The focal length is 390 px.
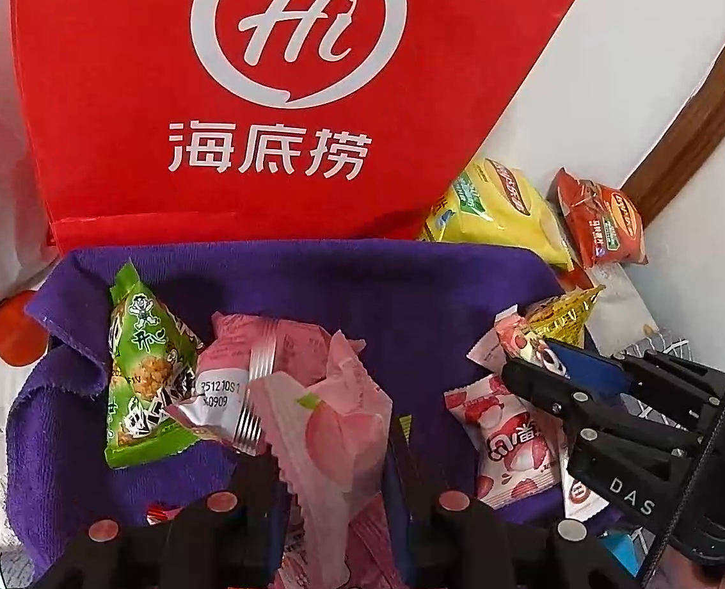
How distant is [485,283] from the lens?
278 millimetres

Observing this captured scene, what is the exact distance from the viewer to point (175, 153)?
0.503 ft

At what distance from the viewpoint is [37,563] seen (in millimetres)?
78

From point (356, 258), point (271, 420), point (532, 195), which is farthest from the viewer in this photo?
point (532, 195)

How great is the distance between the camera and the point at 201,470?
150 mm

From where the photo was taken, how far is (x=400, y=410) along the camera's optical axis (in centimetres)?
20.7

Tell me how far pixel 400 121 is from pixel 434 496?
6.33 inches

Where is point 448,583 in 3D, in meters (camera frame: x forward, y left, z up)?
(0.061, -0.018, -0.056)

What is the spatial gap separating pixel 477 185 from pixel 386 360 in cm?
16.9

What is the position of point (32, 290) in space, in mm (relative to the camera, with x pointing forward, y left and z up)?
(173, 193, 7)

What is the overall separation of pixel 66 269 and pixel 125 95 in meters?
0.087

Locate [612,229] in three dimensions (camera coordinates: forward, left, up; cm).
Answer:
(41.3, -31.0, 8.6)

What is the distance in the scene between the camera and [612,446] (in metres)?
0.113

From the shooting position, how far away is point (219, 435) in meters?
0.125

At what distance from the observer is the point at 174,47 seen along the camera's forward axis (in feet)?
0.374

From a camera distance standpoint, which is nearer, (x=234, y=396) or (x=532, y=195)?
(x=234, y=396)

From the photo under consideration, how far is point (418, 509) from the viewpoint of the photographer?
0.073 meters

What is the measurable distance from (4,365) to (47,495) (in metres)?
0.096

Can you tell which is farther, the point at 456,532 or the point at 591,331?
the point at 591,331

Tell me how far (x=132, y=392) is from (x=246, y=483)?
8.4cm

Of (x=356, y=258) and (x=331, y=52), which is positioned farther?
(x=356, y=258)

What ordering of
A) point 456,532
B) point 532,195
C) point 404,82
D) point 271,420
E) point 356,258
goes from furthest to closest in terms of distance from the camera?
point 532,195 → point 356,258 → point 404,82 → point 271,420 → point 456,532

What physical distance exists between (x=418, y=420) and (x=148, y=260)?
0.167m
